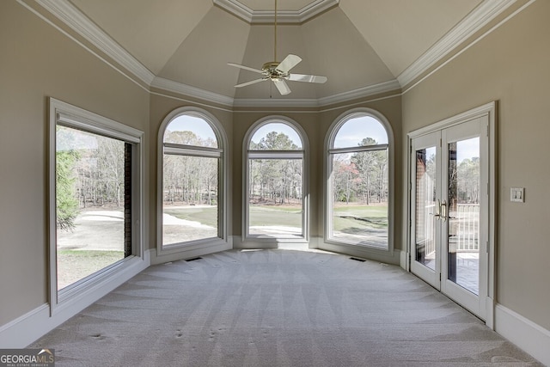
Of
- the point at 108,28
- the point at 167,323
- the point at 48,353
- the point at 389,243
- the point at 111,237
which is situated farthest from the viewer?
the point at 389,243

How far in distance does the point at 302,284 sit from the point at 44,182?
3.07 meters

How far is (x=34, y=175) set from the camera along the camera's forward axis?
8.54ft

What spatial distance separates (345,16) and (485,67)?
2127 mm

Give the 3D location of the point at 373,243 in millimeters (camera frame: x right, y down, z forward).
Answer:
(1754, 1073, 5289)

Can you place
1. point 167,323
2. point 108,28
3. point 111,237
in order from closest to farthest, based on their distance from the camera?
point 167,323 → point 108,28 → point 111,237

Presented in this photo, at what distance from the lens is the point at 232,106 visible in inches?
231

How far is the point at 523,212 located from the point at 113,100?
453cm

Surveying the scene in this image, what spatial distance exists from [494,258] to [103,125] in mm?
4416

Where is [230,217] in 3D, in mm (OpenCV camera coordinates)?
(-879, 666, 5891)

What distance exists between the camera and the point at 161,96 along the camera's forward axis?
487 centimetres

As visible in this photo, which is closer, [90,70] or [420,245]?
[90,70]

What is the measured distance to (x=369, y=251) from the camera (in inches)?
206

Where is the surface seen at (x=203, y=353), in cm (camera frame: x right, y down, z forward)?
(-57, 136, 237)

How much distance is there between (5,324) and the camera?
2.31 metres

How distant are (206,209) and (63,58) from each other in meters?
3.33

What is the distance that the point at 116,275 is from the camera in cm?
382

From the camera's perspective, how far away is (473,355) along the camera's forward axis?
2381 millimetres

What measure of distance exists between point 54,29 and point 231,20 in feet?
7.96

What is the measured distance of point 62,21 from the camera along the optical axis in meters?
2.84

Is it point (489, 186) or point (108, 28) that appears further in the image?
point (108, 28)

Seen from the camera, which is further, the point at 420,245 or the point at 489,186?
the point at 420,245

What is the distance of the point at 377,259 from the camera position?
512 centimetres
